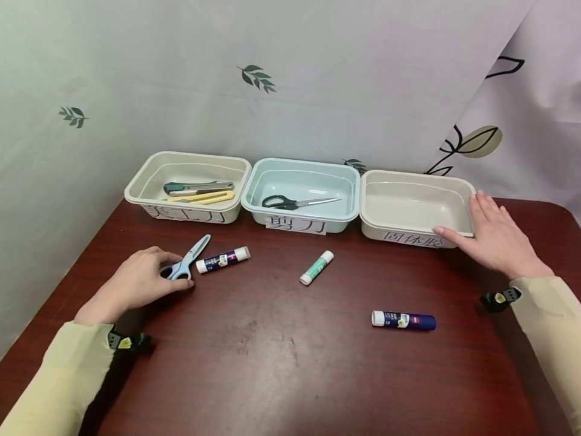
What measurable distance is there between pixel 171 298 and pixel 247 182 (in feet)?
0.882

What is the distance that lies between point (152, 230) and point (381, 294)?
468 mm

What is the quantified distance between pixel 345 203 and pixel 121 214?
477 millimetres

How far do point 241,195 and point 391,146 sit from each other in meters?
0.320

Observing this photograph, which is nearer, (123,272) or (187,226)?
(123,272)

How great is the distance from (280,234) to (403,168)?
314mm

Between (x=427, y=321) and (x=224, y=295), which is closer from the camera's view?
(x=427, y=321)

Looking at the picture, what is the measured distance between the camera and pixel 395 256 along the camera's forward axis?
0.537 meters

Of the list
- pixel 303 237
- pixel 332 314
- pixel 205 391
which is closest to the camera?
pixel 205 391

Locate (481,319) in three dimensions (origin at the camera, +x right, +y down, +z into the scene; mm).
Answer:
(318, 187, 450)

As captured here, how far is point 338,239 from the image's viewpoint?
0.567 metres

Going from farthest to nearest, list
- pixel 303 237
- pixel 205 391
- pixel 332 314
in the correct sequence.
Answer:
1. pixel 303 237
2. pixel 332 314
3. pixel 205 391

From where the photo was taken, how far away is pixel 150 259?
0.436 m

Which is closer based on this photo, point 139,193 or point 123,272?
point 123,272

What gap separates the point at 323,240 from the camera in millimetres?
567

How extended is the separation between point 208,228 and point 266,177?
17.8 centimetres

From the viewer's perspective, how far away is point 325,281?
510 millimetres

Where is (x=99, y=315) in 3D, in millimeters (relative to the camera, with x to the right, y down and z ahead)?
(-244, 139, 366)

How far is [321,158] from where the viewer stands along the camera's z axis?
607 millimetres

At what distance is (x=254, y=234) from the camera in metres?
0.573

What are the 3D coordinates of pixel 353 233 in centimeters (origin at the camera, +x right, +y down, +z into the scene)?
(13.0, 3.6, 57.2)

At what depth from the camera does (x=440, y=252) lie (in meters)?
0.539

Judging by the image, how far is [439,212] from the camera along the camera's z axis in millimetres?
598
